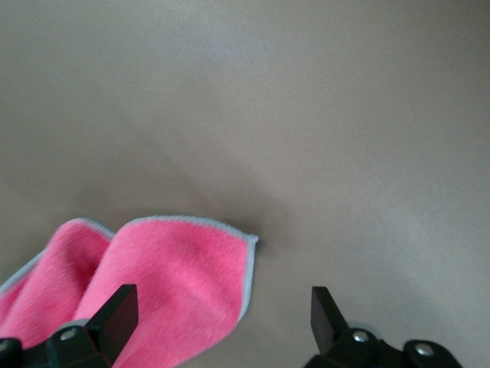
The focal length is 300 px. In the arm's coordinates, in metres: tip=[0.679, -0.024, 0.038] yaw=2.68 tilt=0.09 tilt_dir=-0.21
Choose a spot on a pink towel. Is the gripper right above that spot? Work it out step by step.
Pink towel: at (189, 264)
Where the gripper would land: (234, 267)
Gap right in the image ~ -0.029 m
Gap up in the image ~ 0.005 m
Image right, in the arm's axes = (cos(yaw), sin(yaw)) = (cos(2.68), sin(2.68)) = (-0.895, 0.445)
Image up, in the arm's axes = (-sin(yaw), cos(yaw)) = (-0.445, -0.895)
Move = gap right * image right + gap up * image up = -0.029 * (-0.895, 0.445) + 0.005 * (-0.445, -0.895) = (0.024, -0.017) m
Goal = tip + move = (0.679, -0.024) + (0.024, -0.017) = (0.703, -0.041) m
Length of the move = sqrt(0.024**2 + (-0.017)**2) = 0.029 m
Lined up (within 0.02 m)? 0.029 >= 0.02, so no
